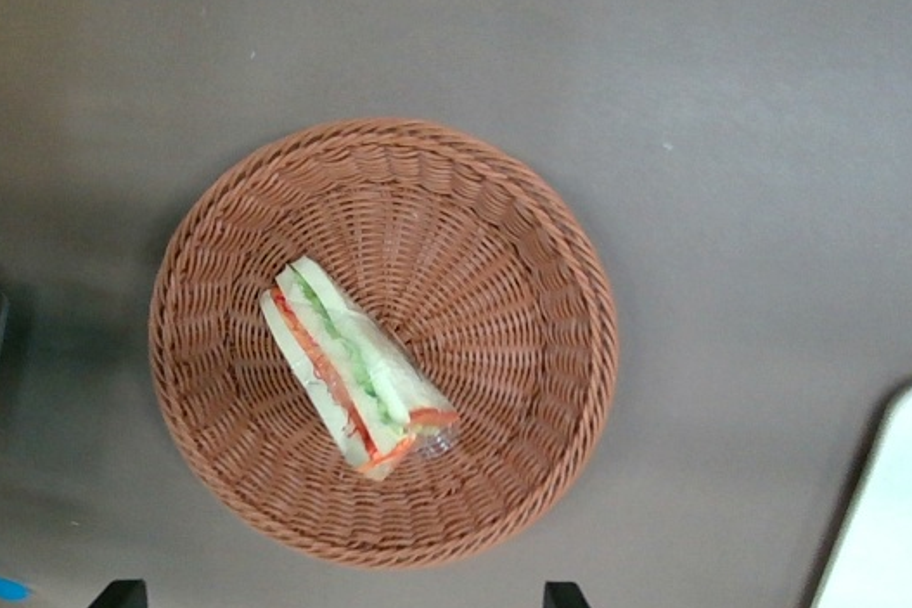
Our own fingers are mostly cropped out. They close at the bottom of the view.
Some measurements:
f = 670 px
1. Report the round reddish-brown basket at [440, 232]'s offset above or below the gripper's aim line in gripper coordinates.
up by 0.098 metres
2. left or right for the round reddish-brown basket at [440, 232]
right
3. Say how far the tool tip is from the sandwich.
0.203 metres
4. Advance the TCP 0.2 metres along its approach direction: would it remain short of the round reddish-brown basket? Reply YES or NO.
YES
